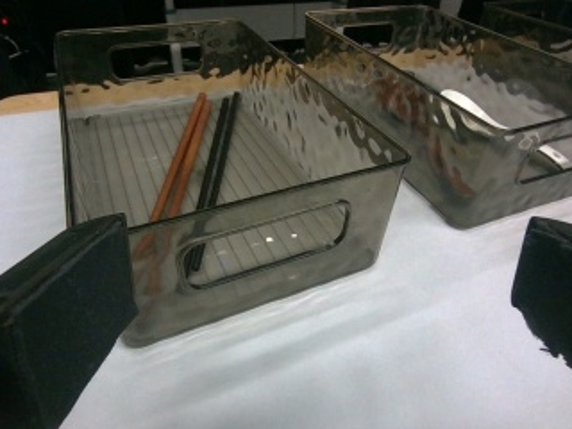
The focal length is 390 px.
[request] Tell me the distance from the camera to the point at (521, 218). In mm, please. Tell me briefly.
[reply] 280 millimeters from the camera.
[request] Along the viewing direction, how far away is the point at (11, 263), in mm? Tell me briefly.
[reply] Maybe 229 millimeters.
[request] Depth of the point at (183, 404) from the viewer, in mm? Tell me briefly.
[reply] The point at (183, 404) sits about 172 millimeters away.
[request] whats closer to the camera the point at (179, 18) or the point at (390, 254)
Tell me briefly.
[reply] The point at (390, 254) is the nearer one.
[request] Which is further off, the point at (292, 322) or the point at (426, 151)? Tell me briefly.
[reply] Looks like the point at (426, 151).
